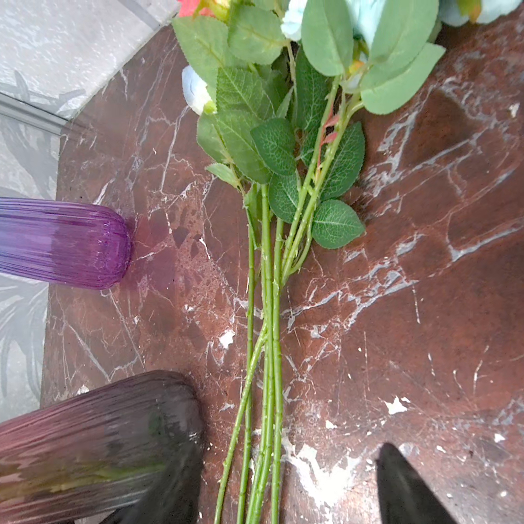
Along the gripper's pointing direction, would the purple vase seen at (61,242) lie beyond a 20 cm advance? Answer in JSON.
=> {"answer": true}
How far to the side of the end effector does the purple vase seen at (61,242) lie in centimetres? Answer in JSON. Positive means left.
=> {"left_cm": 25.5}
